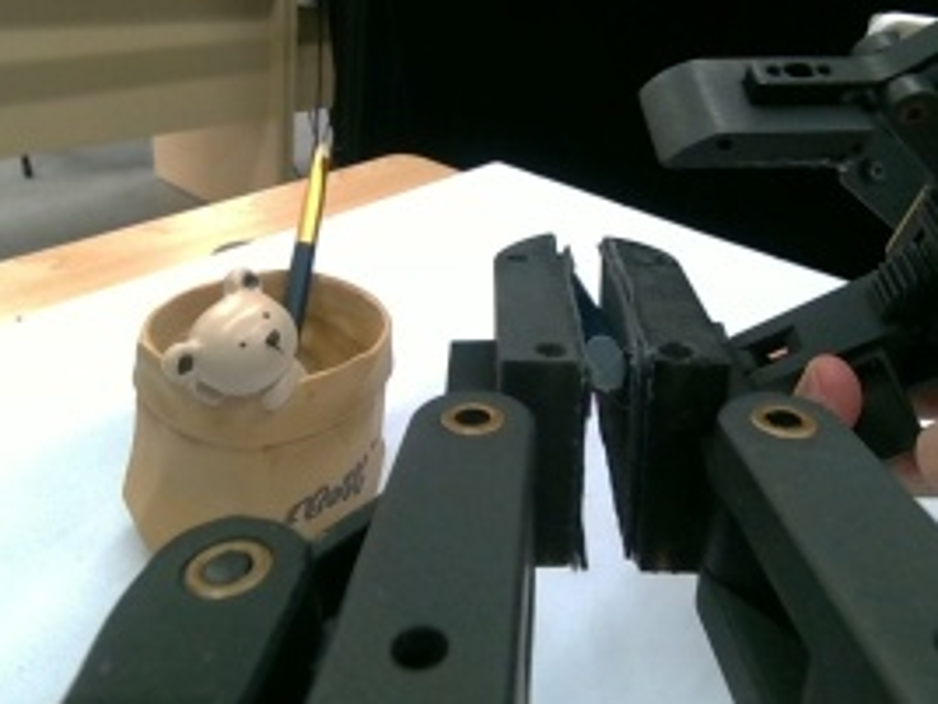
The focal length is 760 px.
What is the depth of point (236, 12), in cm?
169.3
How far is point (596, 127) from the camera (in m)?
1.30
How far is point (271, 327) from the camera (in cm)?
19.5
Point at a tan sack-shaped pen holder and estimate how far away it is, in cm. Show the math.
Position in the image: (274, 457)
Edge pixels: (138, 411), (383, 411)
Apparent size = 383 − 138 = 245 px
Physical size ≈ 7.2 cm
Depth = focal length × physical size / apparent size = 760 × 7.2 / 245 = 22.3 cm
